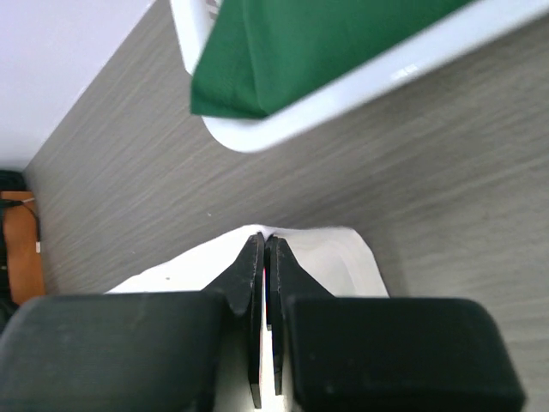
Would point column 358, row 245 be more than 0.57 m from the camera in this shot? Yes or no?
no
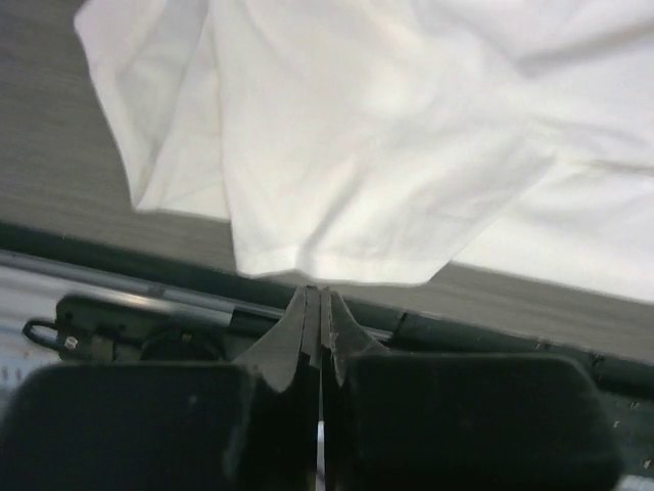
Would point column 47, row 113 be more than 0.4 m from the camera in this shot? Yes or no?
no
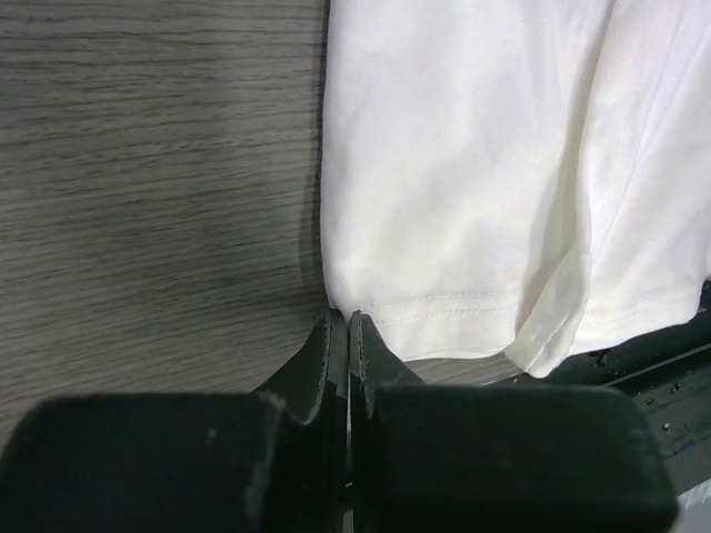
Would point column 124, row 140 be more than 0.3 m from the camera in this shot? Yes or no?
no
